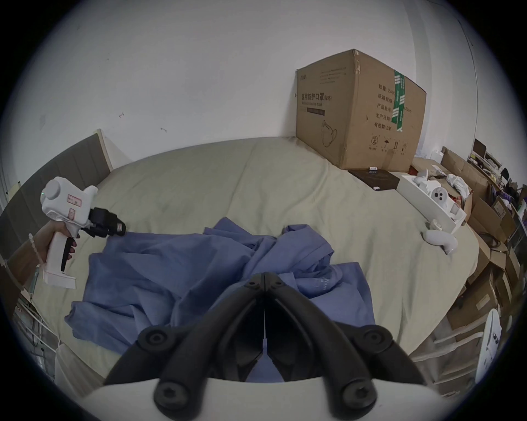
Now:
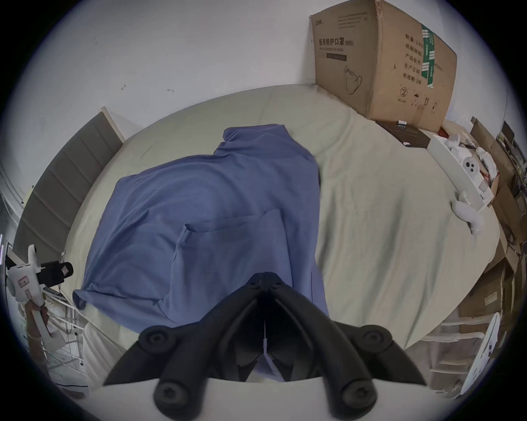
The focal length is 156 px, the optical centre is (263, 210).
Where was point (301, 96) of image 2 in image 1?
[282, 149]
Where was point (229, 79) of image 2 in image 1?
[217, 127]
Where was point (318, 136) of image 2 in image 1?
[295, 188]
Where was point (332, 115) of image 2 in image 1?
[309, 167]
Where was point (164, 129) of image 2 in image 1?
[152, 167]
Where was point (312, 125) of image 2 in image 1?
[290, 177]
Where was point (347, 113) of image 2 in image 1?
[323, 165]
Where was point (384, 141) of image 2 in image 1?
[355, 188]
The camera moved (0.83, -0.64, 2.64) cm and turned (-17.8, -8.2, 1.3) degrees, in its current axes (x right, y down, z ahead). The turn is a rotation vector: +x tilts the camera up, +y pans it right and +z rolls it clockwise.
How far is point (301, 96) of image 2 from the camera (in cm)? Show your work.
Match in image 1: (282, 149)
Lens distortion: too large to triangulate
Depth by eye: about 56.4 cm
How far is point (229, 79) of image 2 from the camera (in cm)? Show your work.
Match in image 1: (217, 127)
Lens distortion: too large to triangulate
Depth by eye: about 70.1 cm
